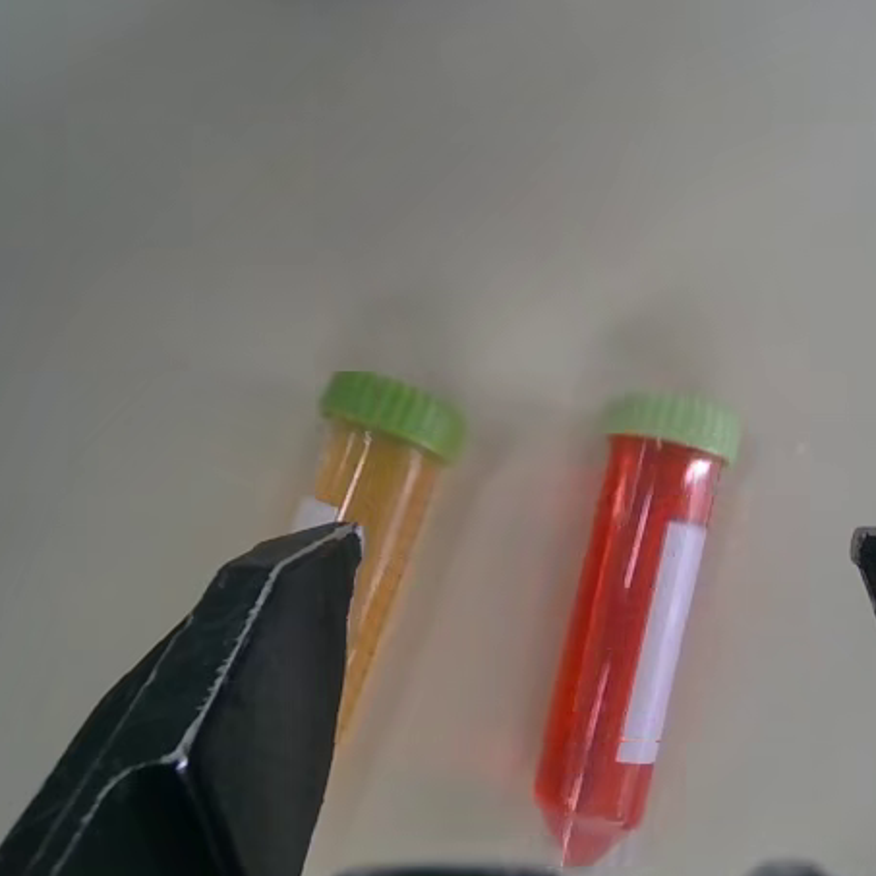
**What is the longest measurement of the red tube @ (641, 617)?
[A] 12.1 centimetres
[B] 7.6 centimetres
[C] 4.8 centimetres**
A

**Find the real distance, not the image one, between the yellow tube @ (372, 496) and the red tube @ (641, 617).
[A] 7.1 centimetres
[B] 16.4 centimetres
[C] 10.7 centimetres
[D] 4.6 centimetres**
A

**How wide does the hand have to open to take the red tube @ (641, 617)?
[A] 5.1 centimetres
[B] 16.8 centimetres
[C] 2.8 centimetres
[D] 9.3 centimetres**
C

